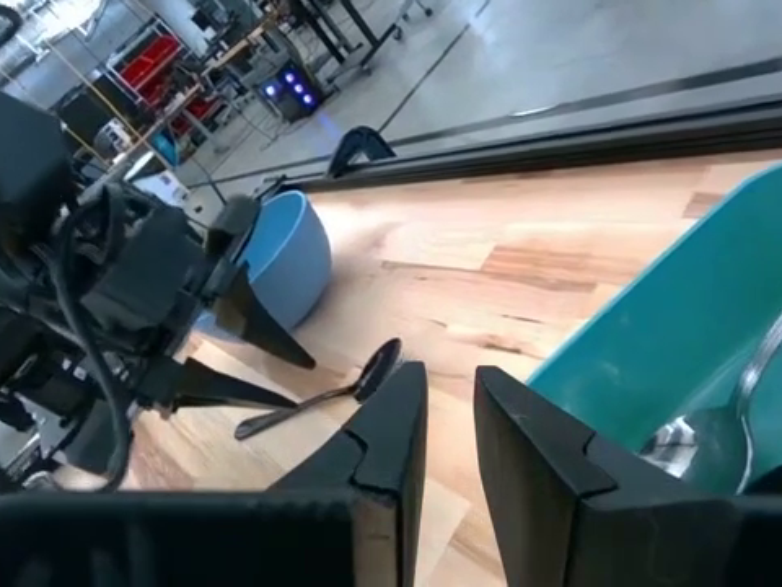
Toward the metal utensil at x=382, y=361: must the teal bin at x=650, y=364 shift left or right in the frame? left
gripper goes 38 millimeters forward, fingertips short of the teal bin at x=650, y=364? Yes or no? Yes
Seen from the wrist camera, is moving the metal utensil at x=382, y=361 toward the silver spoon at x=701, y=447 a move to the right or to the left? right
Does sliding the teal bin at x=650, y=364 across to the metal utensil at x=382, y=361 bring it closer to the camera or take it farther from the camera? farther
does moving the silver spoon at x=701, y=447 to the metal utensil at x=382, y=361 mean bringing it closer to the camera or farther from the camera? farther
